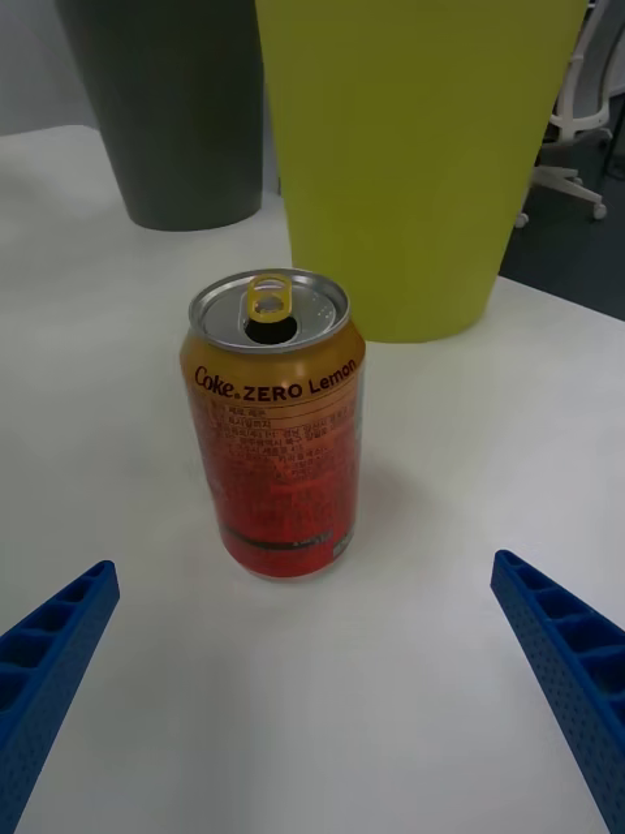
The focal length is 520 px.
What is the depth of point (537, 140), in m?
0.305
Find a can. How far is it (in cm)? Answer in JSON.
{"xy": [275, 425], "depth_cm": 16.9}
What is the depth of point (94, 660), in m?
0.210
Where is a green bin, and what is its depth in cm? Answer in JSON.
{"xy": [412, 158], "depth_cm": 29.3}
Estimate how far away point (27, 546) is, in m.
0.251
